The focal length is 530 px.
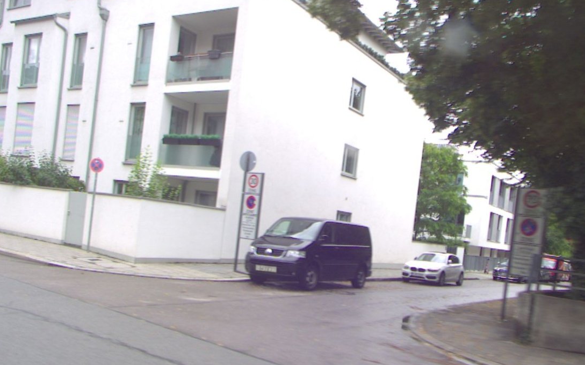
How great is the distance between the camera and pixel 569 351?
836 cm

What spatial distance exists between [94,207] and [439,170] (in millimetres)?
27533

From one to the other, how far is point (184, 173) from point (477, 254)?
33146mm

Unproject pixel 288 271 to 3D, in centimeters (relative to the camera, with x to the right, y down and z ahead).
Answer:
(-10, 215, 1319)

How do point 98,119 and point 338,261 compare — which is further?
point 98,119

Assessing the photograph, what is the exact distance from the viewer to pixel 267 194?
19297 millimetres

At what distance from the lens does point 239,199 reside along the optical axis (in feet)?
59.3

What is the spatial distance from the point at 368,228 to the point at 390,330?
16.7 metres

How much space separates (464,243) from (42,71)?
97.7 ft

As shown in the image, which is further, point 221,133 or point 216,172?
point 221,133

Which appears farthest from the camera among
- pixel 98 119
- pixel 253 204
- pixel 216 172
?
pixel 98 119

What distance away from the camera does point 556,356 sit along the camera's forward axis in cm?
806

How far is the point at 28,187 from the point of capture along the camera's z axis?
1802 cm

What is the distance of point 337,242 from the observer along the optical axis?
14.9 m

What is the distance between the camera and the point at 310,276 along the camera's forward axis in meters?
13.6

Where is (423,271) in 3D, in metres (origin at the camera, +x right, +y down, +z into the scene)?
(5.59, 3.66, 22.04)

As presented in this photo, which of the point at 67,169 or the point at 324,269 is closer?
the point at 324,269

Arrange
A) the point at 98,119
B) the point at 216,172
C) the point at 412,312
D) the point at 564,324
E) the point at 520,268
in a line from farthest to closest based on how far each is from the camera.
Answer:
1. the point at 98,119
2. the point at 216,172
3. the point at 412,312
4. the point at 520,268
5. the point at 564,324

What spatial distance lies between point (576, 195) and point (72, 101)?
20153mm

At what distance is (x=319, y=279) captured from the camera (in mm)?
14004

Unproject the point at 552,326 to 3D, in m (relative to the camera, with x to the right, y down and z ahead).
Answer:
(4.42, 2.34, 8.61)

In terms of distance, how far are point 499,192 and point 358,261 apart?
111ft

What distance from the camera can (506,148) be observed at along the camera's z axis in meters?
10.8
